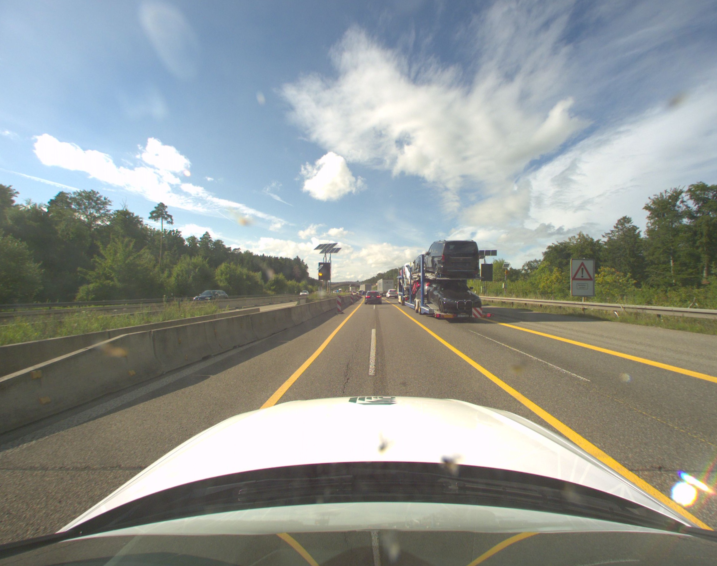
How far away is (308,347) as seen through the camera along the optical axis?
7652mm

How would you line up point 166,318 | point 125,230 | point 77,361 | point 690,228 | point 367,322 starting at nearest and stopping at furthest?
1. point 77,361
2. point 166,318
3. point 367,322
4. point 690,228
5. point 125,230

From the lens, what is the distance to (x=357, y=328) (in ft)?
36.9

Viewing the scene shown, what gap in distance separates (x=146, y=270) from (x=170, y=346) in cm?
3467

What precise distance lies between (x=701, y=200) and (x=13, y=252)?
98367mm

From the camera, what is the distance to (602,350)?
665 cm

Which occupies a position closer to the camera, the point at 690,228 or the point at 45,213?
the point at 45,213

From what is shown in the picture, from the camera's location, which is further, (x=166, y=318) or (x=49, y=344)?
(x=166, y=318)

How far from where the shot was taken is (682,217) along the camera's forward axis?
53.0 meters

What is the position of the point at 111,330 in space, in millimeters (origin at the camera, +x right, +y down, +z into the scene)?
(-4690, 903, 5600)

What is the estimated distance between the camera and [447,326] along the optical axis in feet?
37.6

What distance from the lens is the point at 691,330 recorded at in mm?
9086

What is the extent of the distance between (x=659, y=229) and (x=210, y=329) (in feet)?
278

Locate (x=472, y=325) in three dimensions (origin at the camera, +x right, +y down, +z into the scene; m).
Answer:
(4.80, 1.76, 11.77)

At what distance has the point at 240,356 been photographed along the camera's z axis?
680 cm

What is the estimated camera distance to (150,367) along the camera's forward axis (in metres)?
5.26

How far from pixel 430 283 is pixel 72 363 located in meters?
15.8

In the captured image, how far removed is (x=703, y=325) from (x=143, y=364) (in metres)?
15.6

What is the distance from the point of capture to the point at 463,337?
8707 millimetres

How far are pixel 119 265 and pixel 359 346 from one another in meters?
34.6

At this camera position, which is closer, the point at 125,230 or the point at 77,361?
the point at 77,361

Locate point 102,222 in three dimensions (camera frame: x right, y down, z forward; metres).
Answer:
(-59.16, -13.76, 68.77)

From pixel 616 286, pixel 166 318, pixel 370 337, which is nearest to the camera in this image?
pixel 166 318
